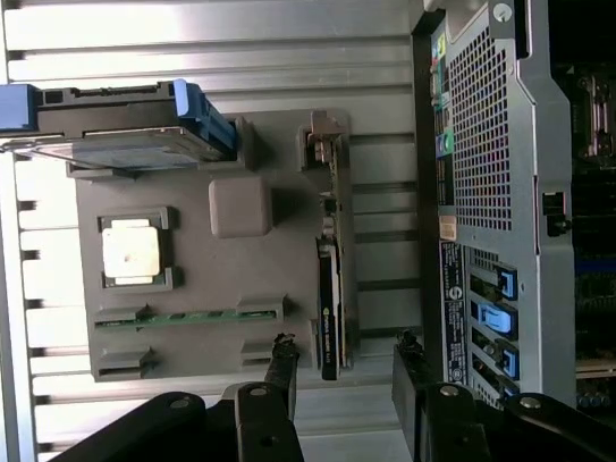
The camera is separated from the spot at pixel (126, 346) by 36.6 cm.
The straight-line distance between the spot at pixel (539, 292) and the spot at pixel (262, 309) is 20.0 cm.
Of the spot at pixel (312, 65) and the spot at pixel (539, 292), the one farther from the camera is the spot at pixel (312, 65).
